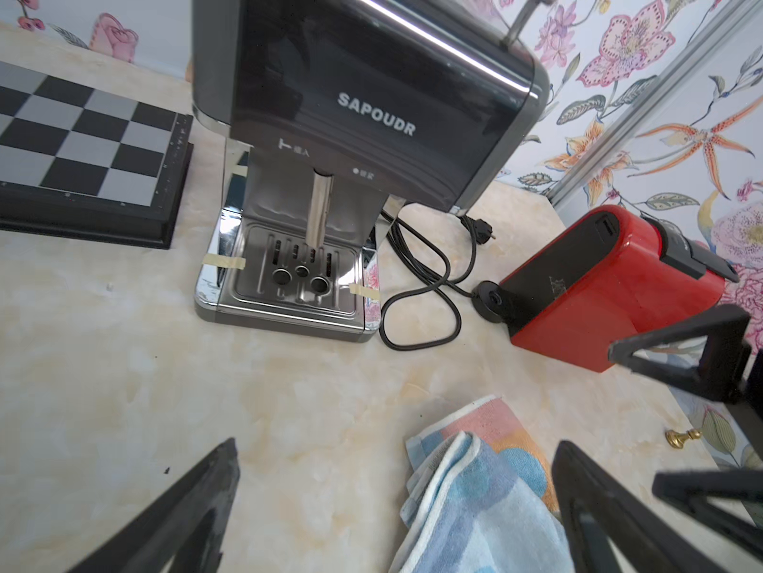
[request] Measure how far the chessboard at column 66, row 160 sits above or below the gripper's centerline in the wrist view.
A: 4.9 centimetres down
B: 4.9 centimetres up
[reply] B
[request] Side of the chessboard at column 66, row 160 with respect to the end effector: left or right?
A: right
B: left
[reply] B
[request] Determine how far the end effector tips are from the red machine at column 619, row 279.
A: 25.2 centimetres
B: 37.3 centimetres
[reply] B
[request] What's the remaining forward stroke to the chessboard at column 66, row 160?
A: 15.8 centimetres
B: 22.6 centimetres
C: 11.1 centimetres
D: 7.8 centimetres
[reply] B
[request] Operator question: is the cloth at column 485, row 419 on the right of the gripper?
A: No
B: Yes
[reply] B
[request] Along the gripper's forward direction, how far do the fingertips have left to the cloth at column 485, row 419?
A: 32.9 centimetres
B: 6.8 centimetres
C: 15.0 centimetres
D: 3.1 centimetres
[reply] C
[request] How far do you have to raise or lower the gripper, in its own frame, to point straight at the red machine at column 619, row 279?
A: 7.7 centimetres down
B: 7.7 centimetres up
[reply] A
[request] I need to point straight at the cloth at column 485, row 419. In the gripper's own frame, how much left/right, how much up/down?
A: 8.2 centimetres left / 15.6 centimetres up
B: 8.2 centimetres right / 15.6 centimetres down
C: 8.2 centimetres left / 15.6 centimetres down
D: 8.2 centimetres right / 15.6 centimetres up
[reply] B
